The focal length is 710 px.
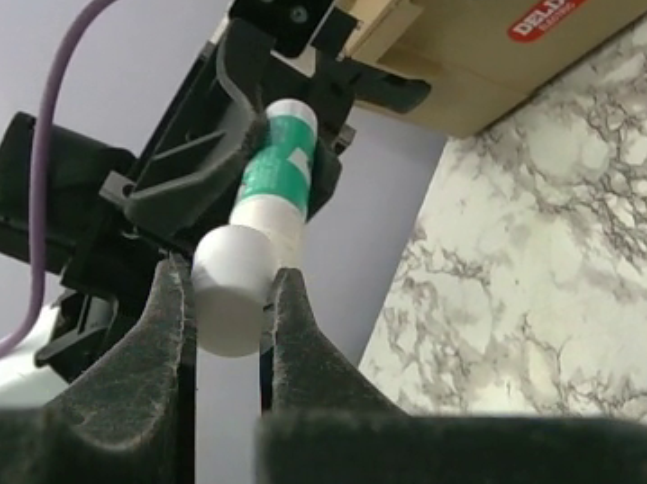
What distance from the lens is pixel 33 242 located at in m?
0.334

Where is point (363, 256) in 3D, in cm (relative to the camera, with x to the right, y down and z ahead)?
(4.5, 1.6, 82.8)

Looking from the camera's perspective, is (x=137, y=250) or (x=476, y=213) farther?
(x=476, y=213)

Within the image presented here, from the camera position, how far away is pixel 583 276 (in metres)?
0.502

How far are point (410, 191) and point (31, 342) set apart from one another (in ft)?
1.668

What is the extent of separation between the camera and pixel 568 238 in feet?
1.732

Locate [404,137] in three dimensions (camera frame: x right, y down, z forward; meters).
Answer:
(0.091, -0.119, 0.803)

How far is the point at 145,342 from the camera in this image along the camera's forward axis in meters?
0.102

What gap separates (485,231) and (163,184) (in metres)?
0.443

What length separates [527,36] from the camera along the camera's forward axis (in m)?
0.539

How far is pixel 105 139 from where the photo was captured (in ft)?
2.407

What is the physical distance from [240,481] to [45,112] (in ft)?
2.134

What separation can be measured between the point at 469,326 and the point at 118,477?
0.590 metres

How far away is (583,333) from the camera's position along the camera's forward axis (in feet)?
1.595

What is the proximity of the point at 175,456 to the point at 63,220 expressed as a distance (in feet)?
0.929

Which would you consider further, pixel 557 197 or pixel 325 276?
pixel 325 276

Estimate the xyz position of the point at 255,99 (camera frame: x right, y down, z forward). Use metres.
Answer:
(-0.024, -0.049, 0.240)

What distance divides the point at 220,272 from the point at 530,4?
0.437m

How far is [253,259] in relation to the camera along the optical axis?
0.145m

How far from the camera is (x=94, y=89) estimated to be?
71.9cm

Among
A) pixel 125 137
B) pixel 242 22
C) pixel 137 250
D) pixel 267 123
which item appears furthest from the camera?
pixel 125 137

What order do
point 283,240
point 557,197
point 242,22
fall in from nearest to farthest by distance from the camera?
point 283,240
point 242,22
point 557,197

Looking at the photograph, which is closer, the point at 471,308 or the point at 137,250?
the point at 137,250
